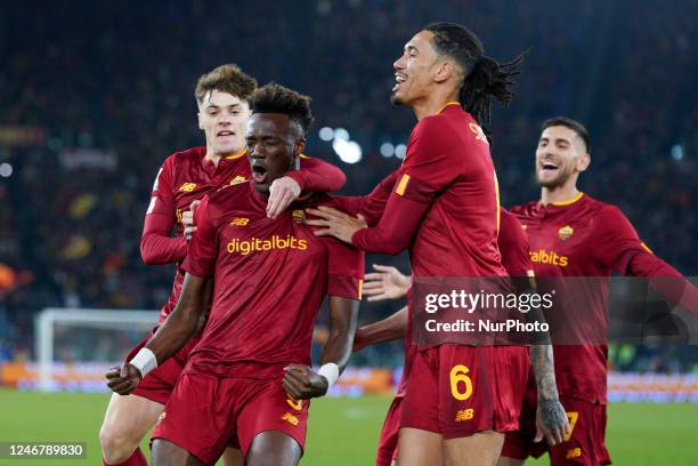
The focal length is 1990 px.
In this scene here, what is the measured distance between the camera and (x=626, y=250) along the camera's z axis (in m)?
12.5

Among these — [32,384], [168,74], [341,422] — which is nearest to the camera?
[341,422]

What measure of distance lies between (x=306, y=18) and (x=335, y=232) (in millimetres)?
59709

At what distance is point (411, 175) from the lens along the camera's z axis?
28.7ft

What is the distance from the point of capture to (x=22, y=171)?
200 ft

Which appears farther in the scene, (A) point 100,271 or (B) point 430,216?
(A) point 100,271

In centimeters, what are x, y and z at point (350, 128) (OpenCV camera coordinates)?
(5, -333, 6353)

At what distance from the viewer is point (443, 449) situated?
8641 millimetres

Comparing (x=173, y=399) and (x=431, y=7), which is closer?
(x=173, y=399)

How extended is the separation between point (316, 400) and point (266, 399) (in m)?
32.1

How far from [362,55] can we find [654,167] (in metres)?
12.7

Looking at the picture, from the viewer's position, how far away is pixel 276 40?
2633 inches

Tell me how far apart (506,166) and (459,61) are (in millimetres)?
49295

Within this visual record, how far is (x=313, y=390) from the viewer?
8.62m

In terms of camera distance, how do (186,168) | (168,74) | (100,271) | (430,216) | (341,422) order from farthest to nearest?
(168,74) → (100,271) → (341,422) → (186,168) → (430,216)

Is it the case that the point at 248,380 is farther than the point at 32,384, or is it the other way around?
the point at 32,384

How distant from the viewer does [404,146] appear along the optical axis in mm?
62187

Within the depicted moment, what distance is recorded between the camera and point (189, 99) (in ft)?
210

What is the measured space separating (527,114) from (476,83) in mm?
54317

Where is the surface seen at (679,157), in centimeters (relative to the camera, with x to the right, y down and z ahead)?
(960, -220, 5791)

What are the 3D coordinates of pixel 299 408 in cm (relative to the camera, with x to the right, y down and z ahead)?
(-23, 80, 907)

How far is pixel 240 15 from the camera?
68.6m

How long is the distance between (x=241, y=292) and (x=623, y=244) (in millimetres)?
3859
